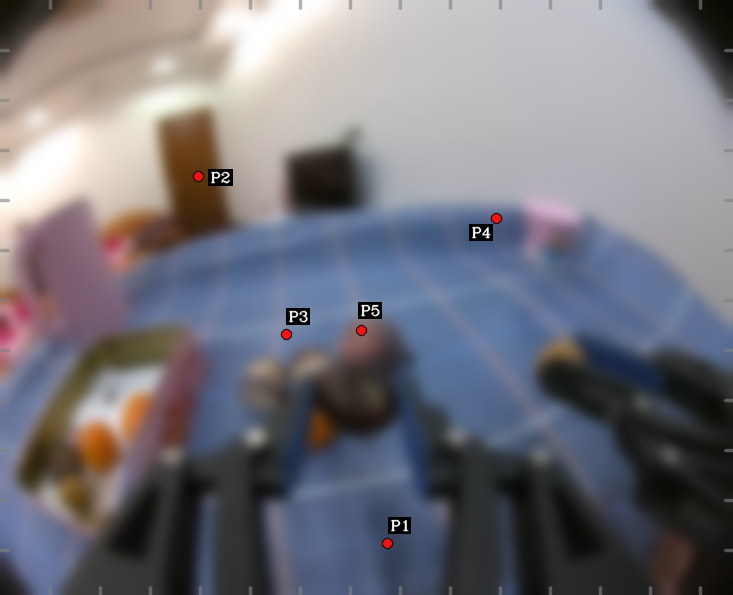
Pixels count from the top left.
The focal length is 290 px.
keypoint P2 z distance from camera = 134.6in.
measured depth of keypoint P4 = 17.5in.
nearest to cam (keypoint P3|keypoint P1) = Keypoint P1.
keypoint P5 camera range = 7.9in.
